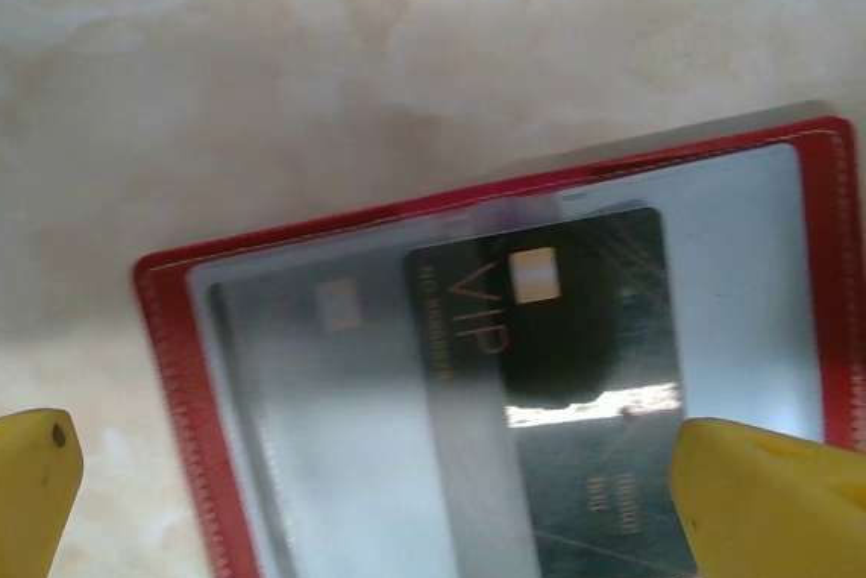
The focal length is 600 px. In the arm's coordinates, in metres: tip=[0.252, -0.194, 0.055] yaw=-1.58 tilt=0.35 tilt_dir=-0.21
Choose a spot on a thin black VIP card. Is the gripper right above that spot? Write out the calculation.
Thin black VIP card: at (548, 328)
Spot straight below the gripper: (361, 354)
Gap right in the image ≈ 0.041 m
Gap up in the image ≈ 0.006 m
Image right, in the arm's axes = (cos(yaw), sin(yaw)) = (cos(-1.58), sin(-1.58)) = (-0.009, -1.000)
Image up, in the arm's axes = (-sin(yaw), cos(yaw)) = (1.000, -0.009)
Move = gap right · image right + gap up · image up = 0.041 · (-0.009, -1.000) + 0.006 · (1.000, -0.009) = (0.006, -0.041) m
Target = tip + move = (0.252, -0.194) + (0.006, -0.041) = (0.258, -0.235) m
Distance to move = √(0.006² + (-0.041)²) = 0.041 m
Lined up (within 0.02 m)? 0.041 ≥ 0.02, so no
